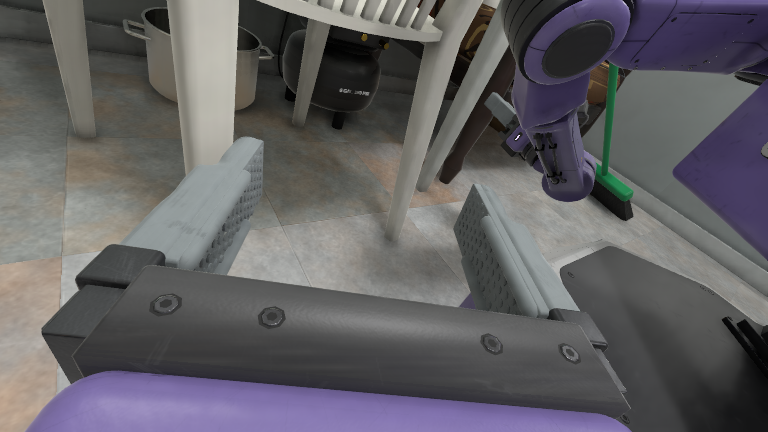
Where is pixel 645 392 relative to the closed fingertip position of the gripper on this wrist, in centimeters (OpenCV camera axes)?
(23.4, 16.6, 12.8)

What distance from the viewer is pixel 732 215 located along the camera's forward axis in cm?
28.8

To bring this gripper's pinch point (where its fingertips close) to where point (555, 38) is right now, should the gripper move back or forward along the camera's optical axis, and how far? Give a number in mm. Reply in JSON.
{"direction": "forward", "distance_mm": 120}

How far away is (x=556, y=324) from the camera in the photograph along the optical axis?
2.93 inches

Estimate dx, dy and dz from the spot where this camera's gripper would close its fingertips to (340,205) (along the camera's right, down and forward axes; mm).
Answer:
(-91, -11, 586)

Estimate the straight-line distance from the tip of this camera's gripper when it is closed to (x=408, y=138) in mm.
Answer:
449

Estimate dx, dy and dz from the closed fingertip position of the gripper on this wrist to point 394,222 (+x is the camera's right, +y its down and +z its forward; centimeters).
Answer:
(2.9, 2.6, 51.6)

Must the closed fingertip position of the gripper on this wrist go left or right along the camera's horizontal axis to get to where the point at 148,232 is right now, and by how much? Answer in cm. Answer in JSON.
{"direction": "left", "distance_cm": 5.1}

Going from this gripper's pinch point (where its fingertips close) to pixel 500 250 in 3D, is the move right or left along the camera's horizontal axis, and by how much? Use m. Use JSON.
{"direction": "right", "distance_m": 0.049}

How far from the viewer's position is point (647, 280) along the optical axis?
1.427ft

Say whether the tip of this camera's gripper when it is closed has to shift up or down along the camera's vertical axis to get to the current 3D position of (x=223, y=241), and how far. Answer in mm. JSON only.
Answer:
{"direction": "down", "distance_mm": 21}

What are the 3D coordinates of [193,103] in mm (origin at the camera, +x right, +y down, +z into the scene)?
(-173, -102, 294)

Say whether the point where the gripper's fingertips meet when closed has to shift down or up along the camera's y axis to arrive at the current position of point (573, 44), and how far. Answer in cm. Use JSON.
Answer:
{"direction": "up", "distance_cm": 13.2}

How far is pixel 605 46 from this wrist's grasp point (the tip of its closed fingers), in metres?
0.272

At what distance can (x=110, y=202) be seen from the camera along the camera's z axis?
1.759 ft

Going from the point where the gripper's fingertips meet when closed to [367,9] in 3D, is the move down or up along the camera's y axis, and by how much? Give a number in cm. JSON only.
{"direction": "up", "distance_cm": 22.2}

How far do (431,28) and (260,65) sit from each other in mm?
851

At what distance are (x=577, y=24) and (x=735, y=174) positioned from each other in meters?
0.208

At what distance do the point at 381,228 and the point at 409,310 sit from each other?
2.164 feet

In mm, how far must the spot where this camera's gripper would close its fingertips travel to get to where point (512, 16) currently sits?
260
